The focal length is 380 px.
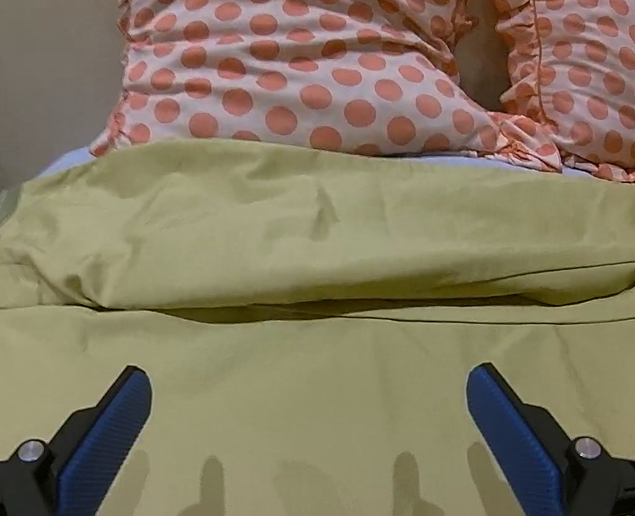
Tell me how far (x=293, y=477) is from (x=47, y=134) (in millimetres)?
659

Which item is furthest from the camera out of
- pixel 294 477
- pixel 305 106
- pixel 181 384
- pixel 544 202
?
pixel 305 106

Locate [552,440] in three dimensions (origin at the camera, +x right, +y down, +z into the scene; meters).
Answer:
(0.054, 0.041, 0.066)

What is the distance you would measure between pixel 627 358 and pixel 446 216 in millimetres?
164

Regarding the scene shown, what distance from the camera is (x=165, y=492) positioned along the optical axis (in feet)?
0.41

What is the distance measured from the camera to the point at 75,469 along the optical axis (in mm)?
59

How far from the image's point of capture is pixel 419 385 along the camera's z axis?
16.0 cm

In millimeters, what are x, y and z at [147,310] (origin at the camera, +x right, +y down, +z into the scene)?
(-95, 29, 196)

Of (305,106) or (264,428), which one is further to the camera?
(305,106)

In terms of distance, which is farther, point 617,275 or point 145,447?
point 617,275

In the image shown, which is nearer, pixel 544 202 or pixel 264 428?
pixel 264 428

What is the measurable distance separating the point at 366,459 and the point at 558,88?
0.43 meters

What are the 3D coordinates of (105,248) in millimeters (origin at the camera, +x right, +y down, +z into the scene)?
(-142, -7, 226)

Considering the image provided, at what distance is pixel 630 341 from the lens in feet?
0.53

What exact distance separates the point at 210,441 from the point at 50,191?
1.141 feet

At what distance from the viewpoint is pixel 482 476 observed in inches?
4.81

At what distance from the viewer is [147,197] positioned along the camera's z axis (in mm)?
306

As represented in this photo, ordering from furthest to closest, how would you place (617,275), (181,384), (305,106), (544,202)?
1. (305,106)
2. (544,202)
3. (617,275)
4. (181,384)

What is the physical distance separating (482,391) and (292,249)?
0.14 meters

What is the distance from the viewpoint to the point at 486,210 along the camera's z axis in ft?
0.88

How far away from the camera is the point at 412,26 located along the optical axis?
383mm

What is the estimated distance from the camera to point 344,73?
339mm

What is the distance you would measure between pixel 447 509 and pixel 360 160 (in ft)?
0.94
